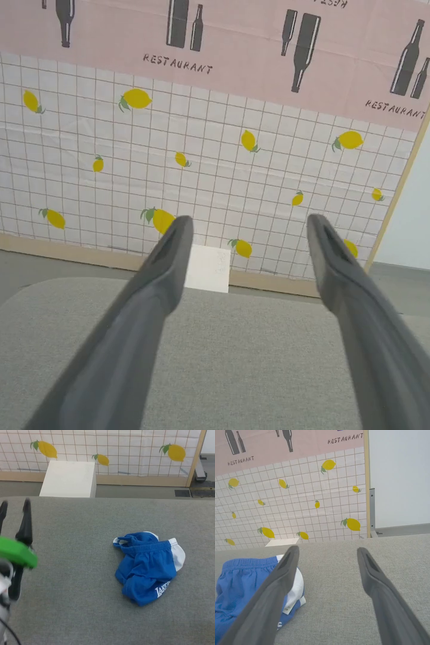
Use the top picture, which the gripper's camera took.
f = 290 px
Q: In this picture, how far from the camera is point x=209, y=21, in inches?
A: 26.4 in
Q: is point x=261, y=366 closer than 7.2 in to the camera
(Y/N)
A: N
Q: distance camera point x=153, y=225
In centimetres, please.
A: 92.0 cm
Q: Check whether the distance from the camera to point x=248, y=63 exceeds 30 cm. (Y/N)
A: Y
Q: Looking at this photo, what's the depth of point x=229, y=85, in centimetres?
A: 73.1 cm
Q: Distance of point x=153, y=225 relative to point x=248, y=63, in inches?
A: 21.2 in
